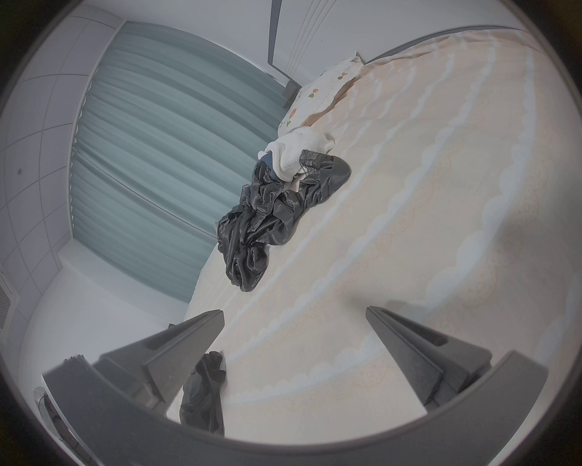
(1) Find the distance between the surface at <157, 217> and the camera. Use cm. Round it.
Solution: Looks like 145 cm.
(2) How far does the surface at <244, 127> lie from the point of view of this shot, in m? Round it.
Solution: 1.24 m or so.
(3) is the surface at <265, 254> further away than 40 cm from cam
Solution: No.
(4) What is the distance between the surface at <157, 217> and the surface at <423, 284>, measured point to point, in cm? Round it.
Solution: About 213 cm, straight-line.
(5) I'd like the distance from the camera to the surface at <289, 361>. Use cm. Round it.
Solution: Depth: 14 cm.
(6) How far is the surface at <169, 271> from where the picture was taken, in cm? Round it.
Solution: 179 cm.
